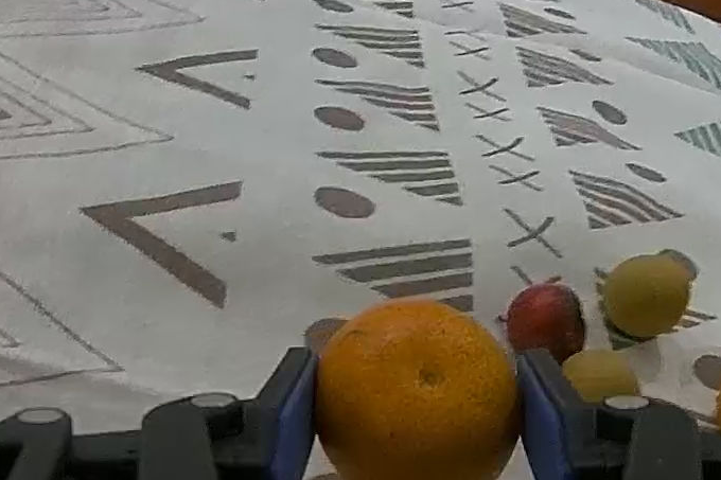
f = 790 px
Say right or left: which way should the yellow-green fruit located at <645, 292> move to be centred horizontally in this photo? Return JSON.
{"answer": "left"}

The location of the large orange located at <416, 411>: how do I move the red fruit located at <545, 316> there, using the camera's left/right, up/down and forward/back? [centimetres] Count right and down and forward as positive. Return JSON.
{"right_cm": -3.5, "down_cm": 0.1, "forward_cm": -8.5}

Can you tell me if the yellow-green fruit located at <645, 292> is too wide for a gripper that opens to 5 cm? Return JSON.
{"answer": false}

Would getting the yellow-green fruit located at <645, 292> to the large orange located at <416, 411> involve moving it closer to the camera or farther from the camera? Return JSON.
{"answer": "closer"}

